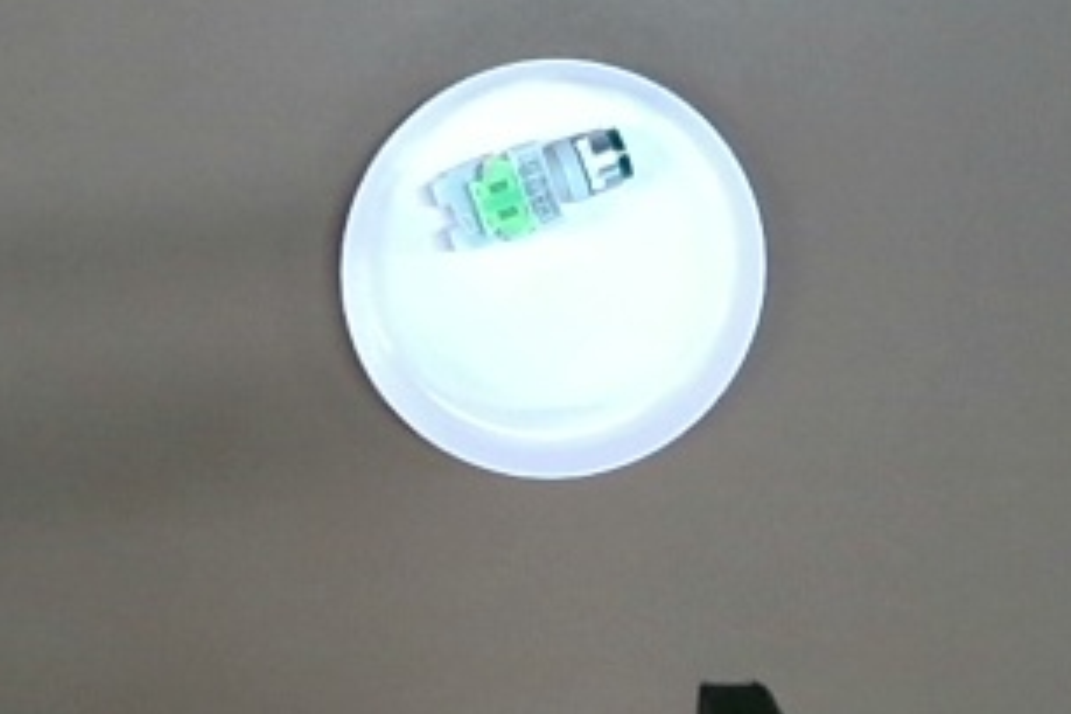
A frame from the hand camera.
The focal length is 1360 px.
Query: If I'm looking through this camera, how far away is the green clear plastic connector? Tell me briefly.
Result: Roughly 57.2 centimetres.
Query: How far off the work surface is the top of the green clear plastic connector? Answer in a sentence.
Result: It reaches 3.2 centimetres.
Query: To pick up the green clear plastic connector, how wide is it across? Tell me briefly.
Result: Maybe 3.7 centimetres.
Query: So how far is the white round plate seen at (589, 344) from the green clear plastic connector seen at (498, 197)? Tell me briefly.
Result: Close to 8.5 centimetres.
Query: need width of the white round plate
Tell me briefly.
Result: 18.4 centimetres
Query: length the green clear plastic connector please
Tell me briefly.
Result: 8.2 centimetres end to end.
